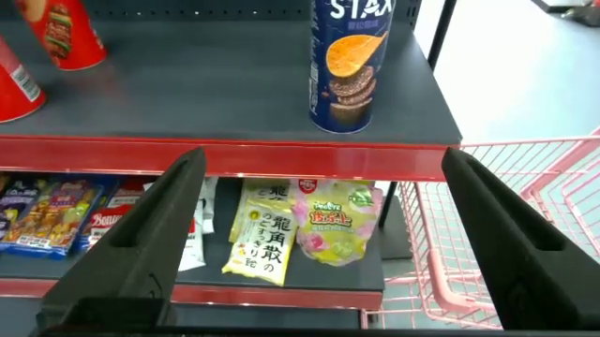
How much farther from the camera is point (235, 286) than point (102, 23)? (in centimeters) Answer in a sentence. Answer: Depth-wise, point (235, 286) exceeds point (102, 23) by 10.8 cm.
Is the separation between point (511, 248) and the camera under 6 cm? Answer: No
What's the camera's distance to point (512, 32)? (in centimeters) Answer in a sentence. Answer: Point (512, 32) has a depth from the camera of 263.5 cm.
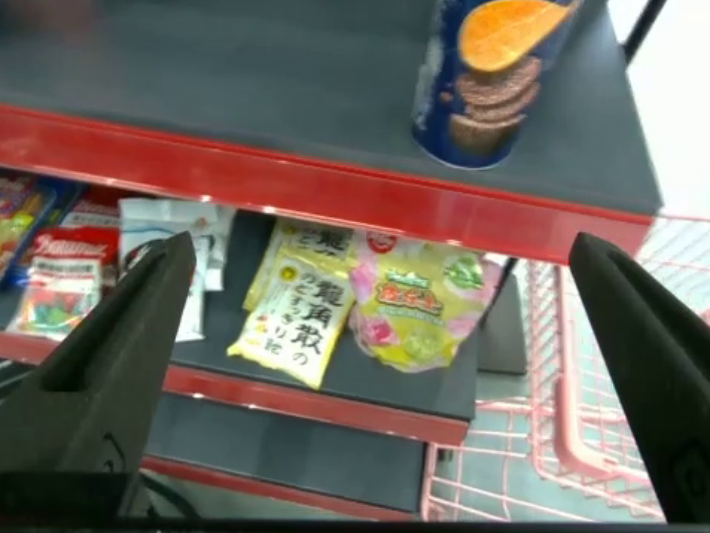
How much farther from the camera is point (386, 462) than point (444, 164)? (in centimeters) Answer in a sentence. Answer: Depth-wise, point (386, 462) exceeds point (444, 164) by 69.1 cm.
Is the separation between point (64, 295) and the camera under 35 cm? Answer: No
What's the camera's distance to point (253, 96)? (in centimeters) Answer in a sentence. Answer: Point (253, 96) has a depth from the camera of 32.1 cm.
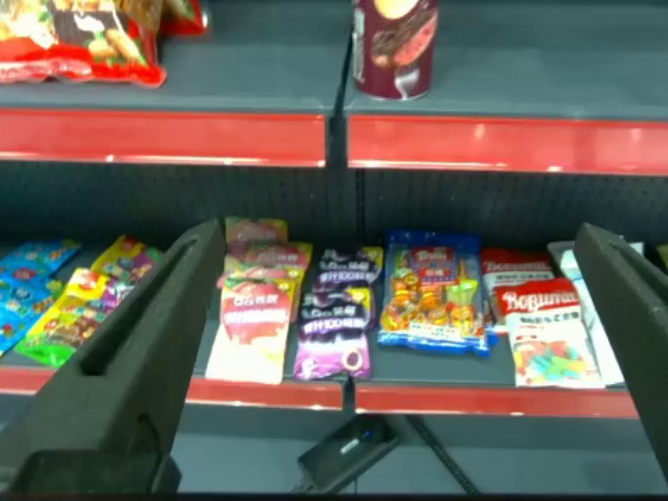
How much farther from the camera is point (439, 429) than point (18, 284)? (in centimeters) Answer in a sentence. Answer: Depth-wise, point (439, 429) exceeds point (18, 284) by 17.2 cm.
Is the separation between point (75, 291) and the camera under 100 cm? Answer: Yes
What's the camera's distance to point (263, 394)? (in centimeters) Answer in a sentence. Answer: Point (263, 394) has a depth from the camera of 66.6 cm.
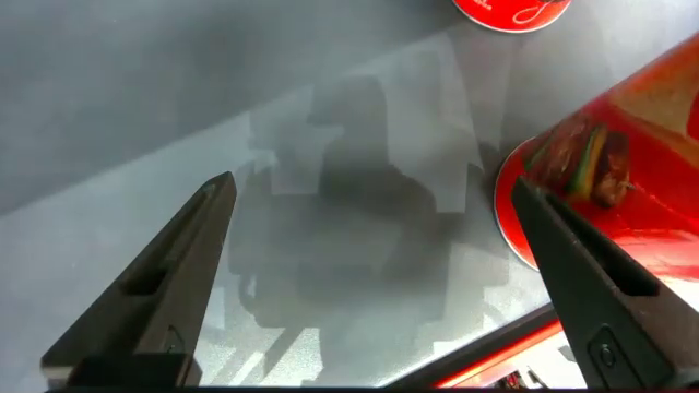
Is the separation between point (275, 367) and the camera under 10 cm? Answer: No
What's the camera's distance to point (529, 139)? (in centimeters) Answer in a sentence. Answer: Point (529, 139) has a depth from the camera of 17.2 cm.
